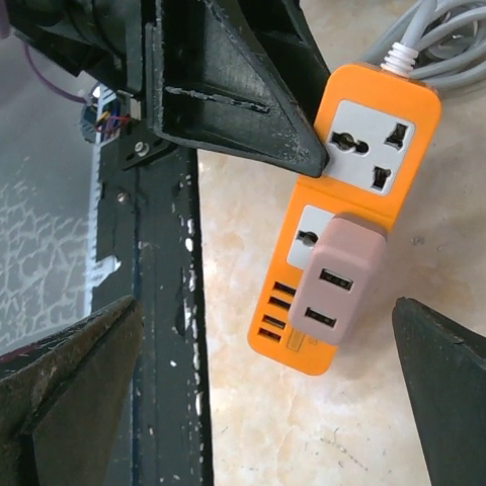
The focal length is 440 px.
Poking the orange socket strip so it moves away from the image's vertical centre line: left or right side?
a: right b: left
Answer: b
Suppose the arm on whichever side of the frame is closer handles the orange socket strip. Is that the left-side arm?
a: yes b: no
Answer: b
